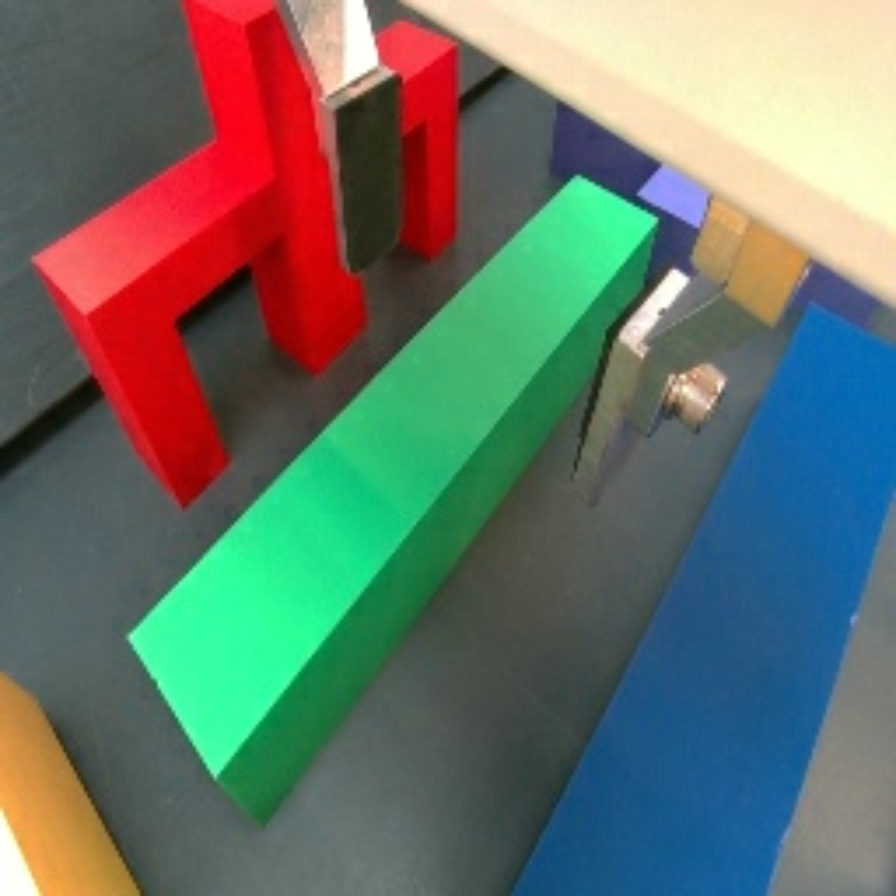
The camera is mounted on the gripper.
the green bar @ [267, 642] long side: 19.4 cm
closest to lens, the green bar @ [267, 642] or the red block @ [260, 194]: the green bar
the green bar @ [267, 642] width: 5.1 cm
